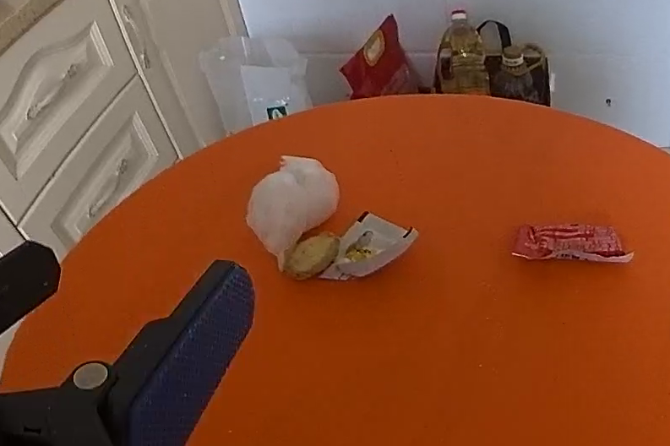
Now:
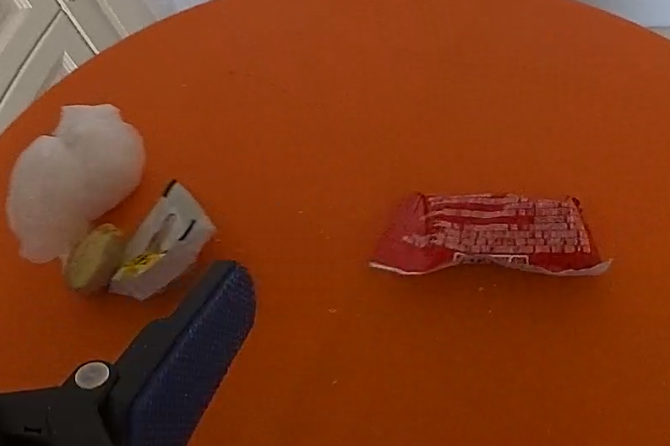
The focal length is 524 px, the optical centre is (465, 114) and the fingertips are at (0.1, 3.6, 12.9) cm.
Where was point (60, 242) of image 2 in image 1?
[287, 243]
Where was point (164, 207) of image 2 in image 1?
[359, 227]
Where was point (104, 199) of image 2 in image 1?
[316, 218]
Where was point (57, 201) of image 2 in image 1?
[295, 214]
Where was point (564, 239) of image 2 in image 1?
[609, 244]
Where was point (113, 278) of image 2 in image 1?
[330, 266]
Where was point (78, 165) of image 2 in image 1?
[304, 193]
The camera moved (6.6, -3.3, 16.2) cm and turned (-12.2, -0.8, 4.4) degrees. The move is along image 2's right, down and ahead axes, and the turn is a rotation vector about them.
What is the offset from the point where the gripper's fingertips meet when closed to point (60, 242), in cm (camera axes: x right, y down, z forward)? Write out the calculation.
Match in image 1: (287, 243)
Lens distortion: too large to triangulate
Estimated depth ≈ 16.7 cm
Right of the camera ≈ -17.1 cm
Down from the camera ≈ 5.4 cm
From the fingertips = (right, down, depth) − fingertips = (-17.1, 5.4, 16.7) − (0.1, 3.6, 12.9) = (-17.2, 1.8, 3.8) cm
Between the fingers? no
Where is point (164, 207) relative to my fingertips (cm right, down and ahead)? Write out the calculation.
Match in image 1: (359, 227)
Lens distortion: too large to triangulate
Estimated depth ≈ 19.3 cm
Right of the camera ≈ -12.8 cm
Down from the camera ≈ 3.9 cm
From the fingertips = (right, down, depth) − fingertips = (-12.8, 3.9, 19.3) − (0.1, 3.6, 12.9) = (-12.9, 0.3, 6.4) cm
Between the fingers? no
